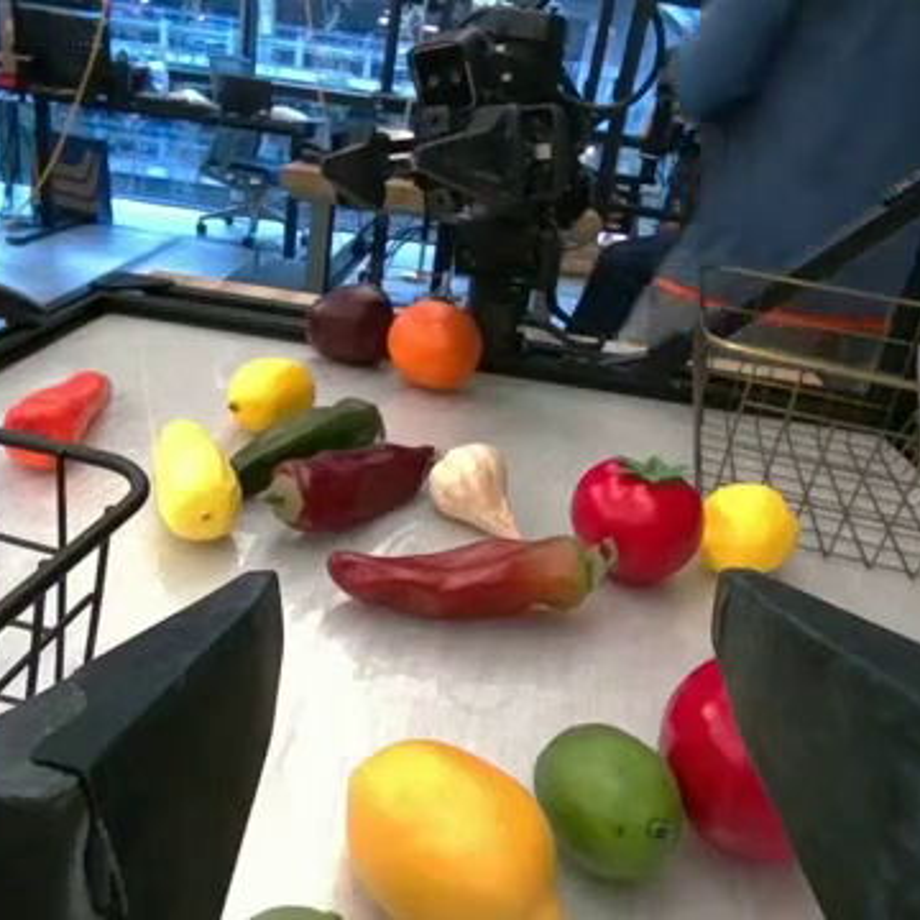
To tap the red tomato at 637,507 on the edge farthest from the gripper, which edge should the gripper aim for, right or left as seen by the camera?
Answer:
right
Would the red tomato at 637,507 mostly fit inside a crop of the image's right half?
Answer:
yes
